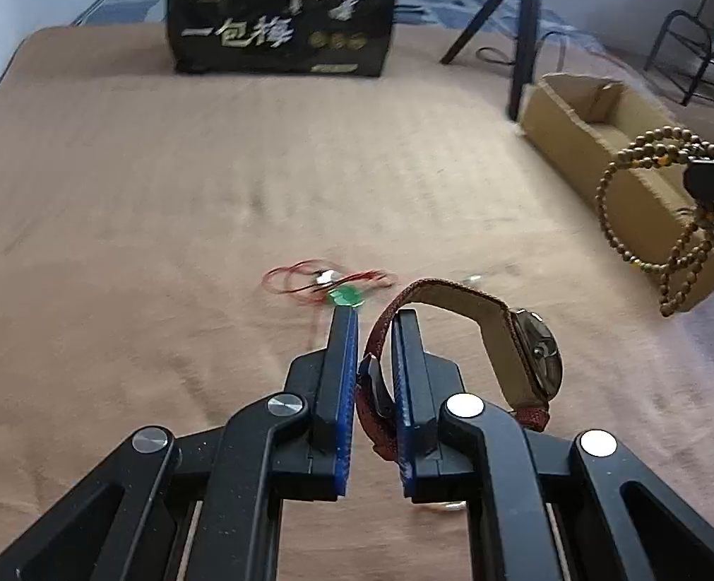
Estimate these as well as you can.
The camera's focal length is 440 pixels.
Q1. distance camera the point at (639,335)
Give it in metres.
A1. Roughly 0.275 metres from the viewpoint.

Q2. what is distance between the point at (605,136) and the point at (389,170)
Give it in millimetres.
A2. About 287 millimetres apart.

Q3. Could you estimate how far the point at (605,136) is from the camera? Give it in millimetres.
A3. Looks like 425 millimetres.

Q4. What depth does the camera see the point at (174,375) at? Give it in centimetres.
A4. The depth is 22.2 centimetres.

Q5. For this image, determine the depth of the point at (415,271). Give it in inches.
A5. Its depth is about 11.2 inches.

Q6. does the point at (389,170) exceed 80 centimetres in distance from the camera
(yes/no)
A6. No

